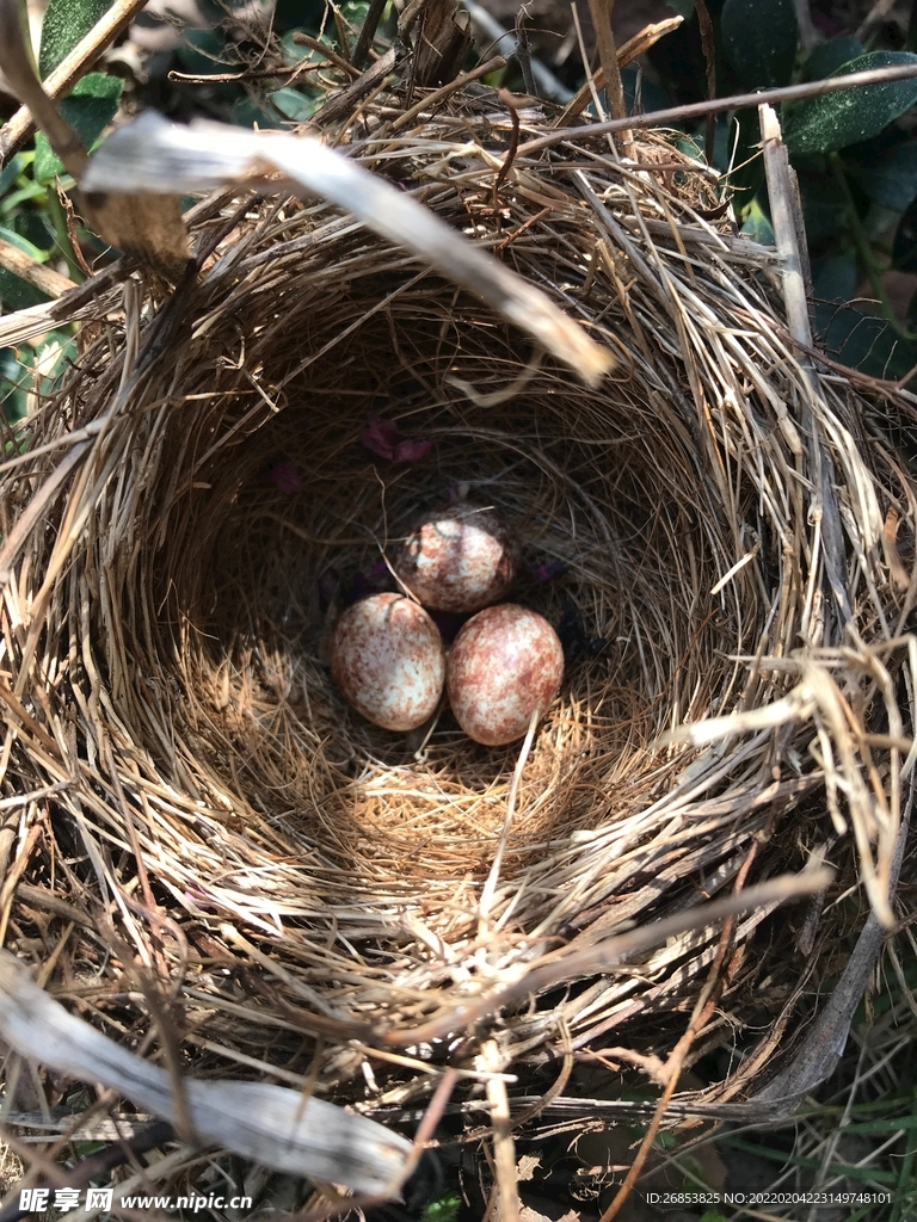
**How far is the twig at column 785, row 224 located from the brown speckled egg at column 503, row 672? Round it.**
8 centimeters.

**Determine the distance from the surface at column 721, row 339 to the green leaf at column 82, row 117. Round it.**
11 centimeters.

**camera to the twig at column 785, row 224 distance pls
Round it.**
15 centimeters.

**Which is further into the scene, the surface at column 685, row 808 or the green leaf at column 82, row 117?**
The green leaf at column 82, row 117.

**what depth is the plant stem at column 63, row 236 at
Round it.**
19 centimeters.

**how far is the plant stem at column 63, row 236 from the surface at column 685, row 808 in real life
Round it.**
15 centimeters.

